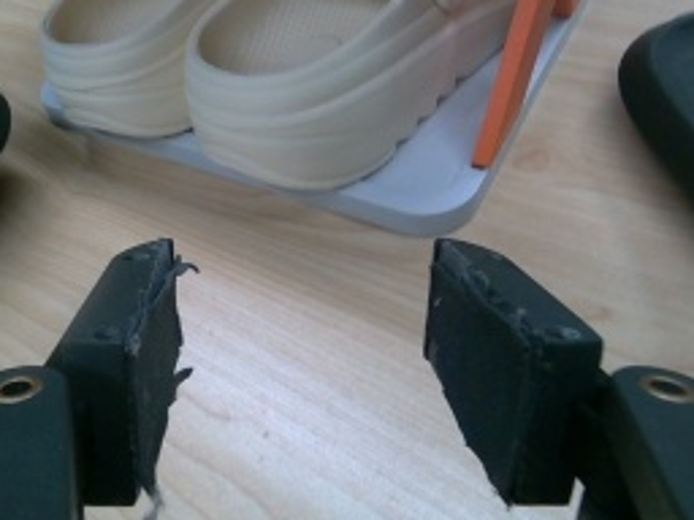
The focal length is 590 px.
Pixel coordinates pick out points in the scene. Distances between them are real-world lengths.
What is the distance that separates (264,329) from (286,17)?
136mm

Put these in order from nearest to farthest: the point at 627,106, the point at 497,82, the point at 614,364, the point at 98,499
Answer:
the point at 98,499 < the point at 614,364 < the point at 497,82 < the point at 627,106

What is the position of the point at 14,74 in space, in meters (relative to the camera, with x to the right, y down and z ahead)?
(-0.205, -0.116, 0.337)

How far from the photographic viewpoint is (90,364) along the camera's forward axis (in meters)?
0.068

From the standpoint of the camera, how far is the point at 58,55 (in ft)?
0.760

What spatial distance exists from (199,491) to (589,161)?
192mm

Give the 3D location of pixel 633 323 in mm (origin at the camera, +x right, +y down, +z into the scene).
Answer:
(90, 20, 203)

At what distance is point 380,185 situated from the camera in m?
0.234

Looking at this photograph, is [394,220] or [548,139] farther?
[548,139]

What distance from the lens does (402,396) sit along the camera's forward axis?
0.193 metres

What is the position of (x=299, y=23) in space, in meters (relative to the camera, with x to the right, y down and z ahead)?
(-0.021, -0.102, 0.252)

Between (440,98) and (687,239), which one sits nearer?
(687,239)

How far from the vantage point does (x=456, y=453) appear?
18.1 centimetres

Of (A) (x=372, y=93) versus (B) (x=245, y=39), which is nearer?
(A) (x=372, y=93)

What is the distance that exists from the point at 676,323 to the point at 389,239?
96 millimetres

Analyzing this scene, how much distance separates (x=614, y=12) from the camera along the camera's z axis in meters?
0.309

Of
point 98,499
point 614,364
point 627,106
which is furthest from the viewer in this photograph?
point 627,106

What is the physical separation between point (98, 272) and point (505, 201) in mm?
166

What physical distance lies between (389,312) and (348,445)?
0.050 metres

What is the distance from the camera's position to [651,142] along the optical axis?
23.1cm

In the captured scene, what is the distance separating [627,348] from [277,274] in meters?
0.118

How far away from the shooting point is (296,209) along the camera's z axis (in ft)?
0.808

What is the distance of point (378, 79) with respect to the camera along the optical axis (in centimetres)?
21.2
